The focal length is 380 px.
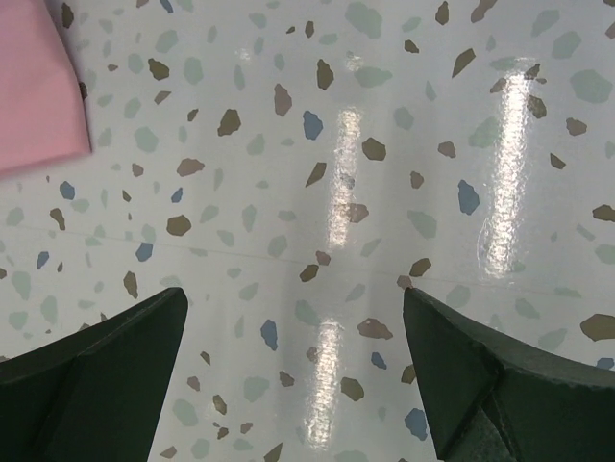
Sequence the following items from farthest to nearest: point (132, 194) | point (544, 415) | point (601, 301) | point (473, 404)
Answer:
point (132, 194), point (601, 301), point (473, 404), point (544, 415)

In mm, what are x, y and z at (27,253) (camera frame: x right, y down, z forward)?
(-222, 15, 288)

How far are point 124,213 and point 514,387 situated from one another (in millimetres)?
266

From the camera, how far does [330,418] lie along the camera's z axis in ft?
0.758

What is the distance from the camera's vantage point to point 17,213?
0.951 feet

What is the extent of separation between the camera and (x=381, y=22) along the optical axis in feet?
0.736

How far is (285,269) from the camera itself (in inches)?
9.37

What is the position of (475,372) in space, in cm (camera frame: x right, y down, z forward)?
(3.7, 3.2, 8.5)

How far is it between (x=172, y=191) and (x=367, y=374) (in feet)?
0.578

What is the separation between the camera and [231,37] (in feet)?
0.812

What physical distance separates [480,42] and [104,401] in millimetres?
241

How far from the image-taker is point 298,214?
0.775 ft

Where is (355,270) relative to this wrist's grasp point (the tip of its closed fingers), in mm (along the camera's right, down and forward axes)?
(33, -2, 80)

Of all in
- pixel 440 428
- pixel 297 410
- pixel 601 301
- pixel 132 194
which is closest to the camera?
pixel 440 428

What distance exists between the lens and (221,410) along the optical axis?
249 millimetres

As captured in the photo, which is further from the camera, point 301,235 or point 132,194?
point 132,194

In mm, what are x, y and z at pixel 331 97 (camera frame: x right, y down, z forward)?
(11, -84, 231)

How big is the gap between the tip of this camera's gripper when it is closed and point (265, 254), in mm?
97

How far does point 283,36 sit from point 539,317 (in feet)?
0.744

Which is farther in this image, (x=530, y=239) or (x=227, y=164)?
(x=227, y=164)

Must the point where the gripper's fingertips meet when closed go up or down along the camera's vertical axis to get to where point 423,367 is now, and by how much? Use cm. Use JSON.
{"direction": "down", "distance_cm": 1.9}

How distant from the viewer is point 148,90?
26.3cm

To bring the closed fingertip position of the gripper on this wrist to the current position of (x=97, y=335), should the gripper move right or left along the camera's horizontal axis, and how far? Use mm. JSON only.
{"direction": "left", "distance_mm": 46}

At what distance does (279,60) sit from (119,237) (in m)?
0.166

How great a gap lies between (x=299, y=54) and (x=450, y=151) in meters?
0.112

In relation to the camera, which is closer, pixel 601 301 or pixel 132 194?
pixel 601 301

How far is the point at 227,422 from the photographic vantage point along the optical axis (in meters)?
0.248
